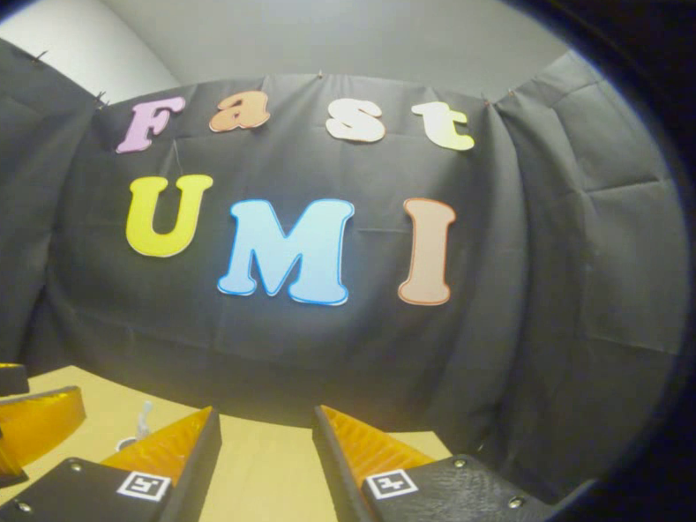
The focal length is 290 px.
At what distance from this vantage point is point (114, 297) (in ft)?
2.17

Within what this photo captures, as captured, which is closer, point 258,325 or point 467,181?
point 258,325

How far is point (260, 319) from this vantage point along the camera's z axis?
679mm

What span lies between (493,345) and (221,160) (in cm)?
103.8

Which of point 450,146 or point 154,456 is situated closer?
point 154,456

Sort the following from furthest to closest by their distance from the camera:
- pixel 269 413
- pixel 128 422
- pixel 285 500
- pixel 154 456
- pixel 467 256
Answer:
pixel 467 256
pixel 269 413
pixel 128 422
pixel 285 500
pixel 154 456

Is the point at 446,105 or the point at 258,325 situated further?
the point at 446,105

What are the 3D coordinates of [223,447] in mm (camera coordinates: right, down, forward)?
(-224, 431, 415)

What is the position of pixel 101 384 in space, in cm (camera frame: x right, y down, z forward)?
(-67.3, 39.7, 49.4)

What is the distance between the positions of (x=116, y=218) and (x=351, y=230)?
78.0 cm

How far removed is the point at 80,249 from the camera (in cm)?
67.4

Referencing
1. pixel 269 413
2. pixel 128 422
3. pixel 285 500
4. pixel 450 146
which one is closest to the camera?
pixel 285 500

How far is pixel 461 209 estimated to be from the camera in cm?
78.4

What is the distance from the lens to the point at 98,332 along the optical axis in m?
0.62

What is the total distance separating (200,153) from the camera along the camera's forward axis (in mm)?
812

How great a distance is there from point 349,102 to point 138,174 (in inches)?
32.37

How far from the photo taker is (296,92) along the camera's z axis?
90.5 centimetres

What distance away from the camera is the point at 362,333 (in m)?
0.68

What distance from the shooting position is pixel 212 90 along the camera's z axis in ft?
2.96

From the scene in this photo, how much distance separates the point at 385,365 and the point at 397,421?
0.19 meters

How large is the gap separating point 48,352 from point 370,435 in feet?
4.12

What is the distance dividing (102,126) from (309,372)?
1413 millimetres

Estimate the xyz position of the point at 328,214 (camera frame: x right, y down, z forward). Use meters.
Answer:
(-0.048, -0.140, 0.751)
